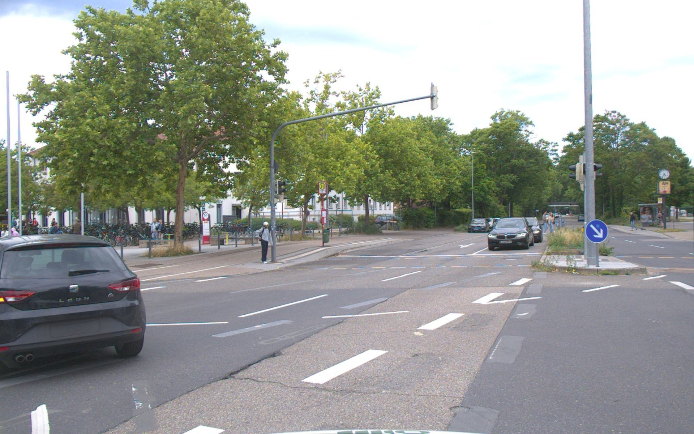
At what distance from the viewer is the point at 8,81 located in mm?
33511

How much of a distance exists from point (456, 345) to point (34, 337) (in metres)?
4.54

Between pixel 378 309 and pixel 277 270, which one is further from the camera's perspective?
pixel 277 270

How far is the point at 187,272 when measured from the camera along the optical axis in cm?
2062

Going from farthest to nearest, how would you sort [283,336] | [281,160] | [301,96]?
[301,96]
[281,160]
[283,336]

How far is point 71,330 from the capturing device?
224 inches

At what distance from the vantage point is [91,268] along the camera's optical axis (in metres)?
5.95

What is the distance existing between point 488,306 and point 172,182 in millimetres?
23882

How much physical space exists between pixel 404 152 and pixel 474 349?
42.4m

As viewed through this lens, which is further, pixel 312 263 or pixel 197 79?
pixel 312 263

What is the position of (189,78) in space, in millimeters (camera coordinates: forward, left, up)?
(22432, 6285, 4942)

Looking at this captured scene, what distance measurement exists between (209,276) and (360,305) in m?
10.0

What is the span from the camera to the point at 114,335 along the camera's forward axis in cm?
598

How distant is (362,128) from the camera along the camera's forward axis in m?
52.3

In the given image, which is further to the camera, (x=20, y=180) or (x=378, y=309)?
(x=20, y=180)

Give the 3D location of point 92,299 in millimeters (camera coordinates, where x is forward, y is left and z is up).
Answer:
(5913, 2632, -826)

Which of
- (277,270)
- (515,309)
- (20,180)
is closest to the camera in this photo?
(515,309)

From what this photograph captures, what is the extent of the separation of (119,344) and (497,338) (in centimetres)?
451

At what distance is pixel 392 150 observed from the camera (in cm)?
4730

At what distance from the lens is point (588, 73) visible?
16.4 meters

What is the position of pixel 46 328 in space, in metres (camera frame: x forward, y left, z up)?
(5.64, 2.96, -1.06)

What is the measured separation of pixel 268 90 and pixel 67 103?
25.4ft

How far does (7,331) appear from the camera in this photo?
5.51m
